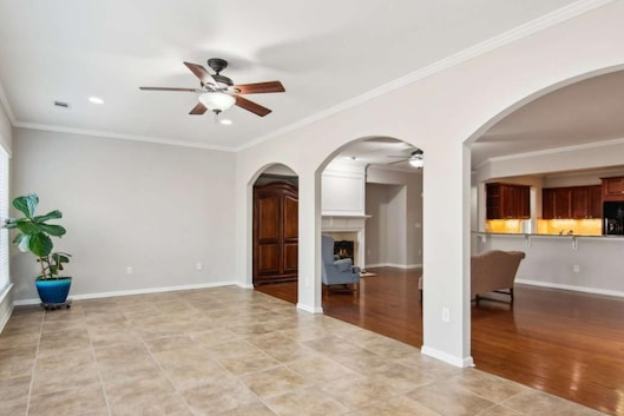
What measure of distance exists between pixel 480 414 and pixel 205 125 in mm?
4923

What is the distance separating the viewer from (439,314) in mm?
3508

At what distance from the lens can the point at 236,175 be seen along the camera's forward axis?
7.36m

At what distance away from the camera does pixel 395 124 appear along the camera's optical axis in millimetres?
3992

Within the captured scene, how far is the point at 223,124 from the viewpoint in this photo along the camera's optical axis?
562 centimetres

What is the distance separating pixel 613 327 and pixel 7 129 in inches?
322

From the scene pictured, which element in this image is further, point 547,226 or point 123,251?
point 547,226

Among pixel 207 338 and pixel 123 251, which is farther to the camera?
pixel 123 251

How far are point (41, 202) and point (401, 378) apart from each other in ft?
18.6

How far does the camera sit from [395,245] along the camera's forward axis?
1072 centimetres

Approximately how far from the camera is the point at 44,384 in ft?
9.18

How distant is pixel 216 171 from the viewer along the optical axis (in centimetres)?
715

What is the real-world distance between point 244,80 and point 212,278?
431 cm

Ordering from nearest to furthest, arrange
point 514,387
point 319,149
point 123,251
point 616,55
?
point 616,55 < point 514,387 < point 319,149 < point 123,251

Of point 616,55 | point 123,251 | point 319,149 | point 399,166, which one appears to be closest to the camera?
point 616,55

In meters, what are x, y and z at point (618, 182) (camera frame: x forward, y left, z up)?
(8.27, -6.47, 0.53)

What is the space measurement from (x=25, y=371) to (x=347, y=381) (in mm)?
2731

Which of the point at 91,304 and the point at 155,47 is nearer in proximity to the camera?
the point at 155,47

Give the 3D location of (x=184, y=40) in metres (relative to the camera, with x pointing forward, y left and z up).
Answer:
(3.04, 1.03, 1.35)

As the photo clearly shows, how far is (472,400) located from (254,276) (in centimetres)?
530

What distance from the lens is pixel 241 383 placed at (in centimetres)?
290

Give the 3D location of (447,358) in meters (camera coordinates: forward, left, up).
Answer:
(3.39, -1.22, -1.37)

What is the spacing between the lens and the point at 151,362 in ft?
10.8
